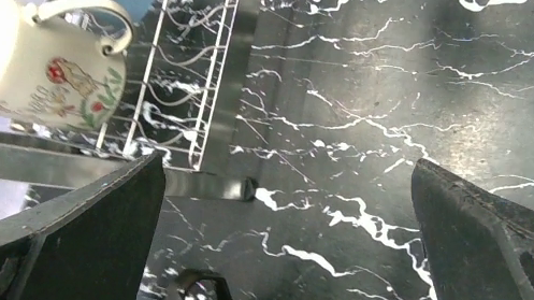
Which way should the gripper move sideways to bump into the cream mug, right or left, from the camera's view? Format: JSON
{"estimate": "left"}
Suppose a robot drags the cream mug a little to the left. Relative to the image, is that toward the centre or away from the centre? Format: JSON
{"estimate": "away from the centre"}
